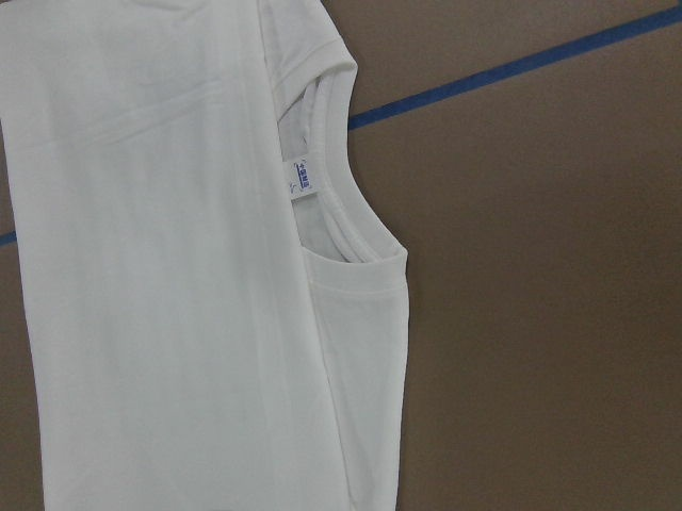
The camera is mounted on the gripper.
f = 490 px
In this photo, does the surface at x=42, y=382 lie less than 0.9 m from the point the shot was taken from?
Yes.
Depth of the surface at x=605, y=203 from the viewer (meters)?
0.302 m.
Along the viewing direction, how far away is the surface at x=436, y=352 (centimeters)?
32.9 cm.
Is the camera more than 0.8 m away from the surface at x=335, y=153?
No.
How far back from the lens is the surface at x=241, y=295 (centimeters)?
37.8 cm.
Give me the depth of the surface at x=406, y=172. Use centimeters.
34.3 cm.
